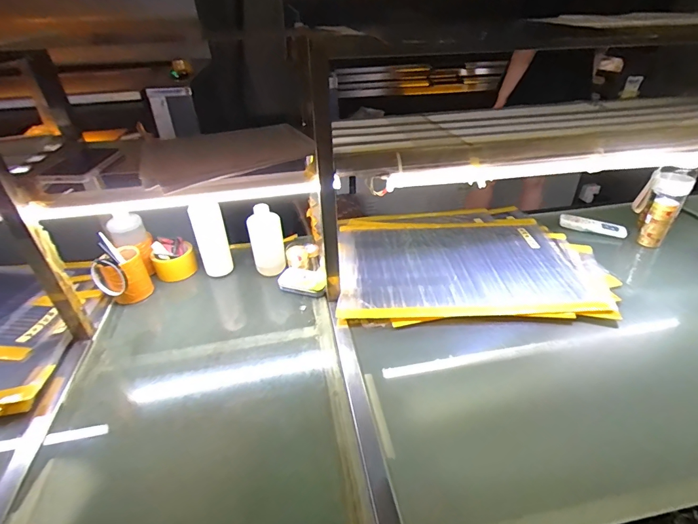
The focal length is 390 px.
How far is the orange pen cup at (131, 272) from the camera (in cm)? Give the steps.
Opposite edges: (118, 248), (143, 300)
Real size ≈ 12.1 cm
Apparent size = sqrt((143 - 118)^2 + (300 - 248)^2) = 58 px
Depth = focal length * real size / apparent size = 390 * 12.1 / 58 = 81.4 cm
